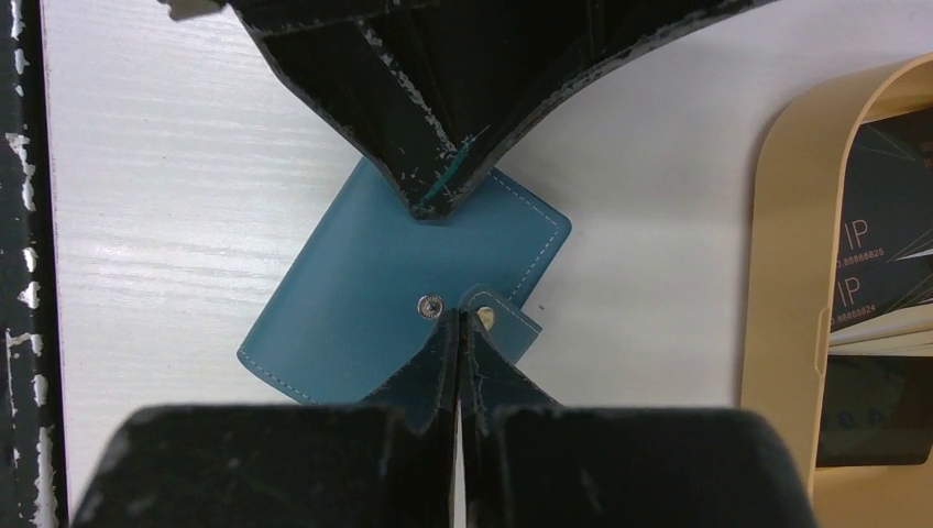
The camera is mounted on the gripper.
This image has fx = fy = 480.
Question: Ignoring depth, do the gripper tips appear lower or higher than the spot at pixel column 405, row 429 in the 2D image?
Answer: higher

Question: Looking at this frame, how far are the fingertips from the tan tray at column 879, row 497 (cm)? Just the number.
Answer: 21.5

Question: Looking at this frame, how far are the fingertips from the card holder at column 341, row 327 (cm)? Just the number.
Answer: 4.2

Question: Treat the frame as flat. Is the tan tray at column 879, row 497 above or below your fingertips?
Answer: below

